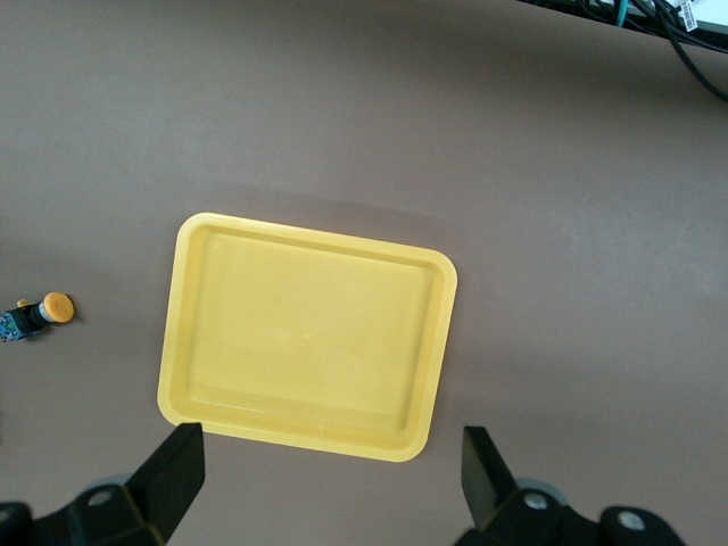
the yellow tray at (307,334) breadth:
0.330 metres
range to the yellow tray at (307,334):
0.551 metres
